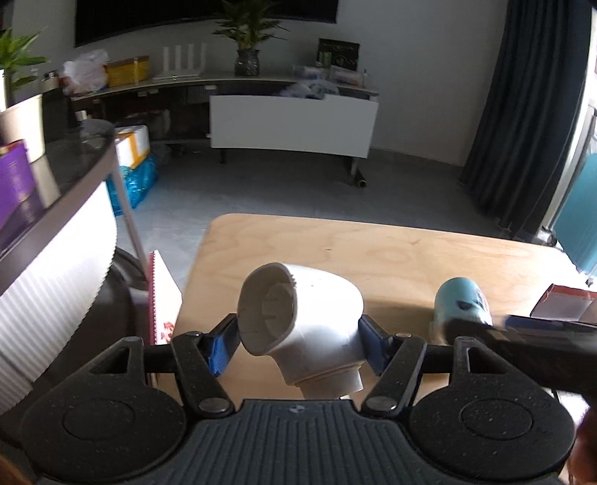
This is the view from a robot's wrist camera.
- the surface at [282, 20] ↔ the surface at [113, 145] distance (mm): 1075
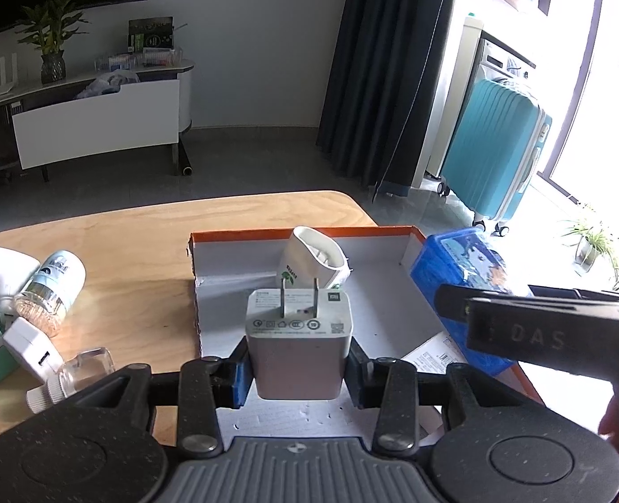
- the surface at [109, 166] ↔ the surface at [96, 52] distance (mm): 489
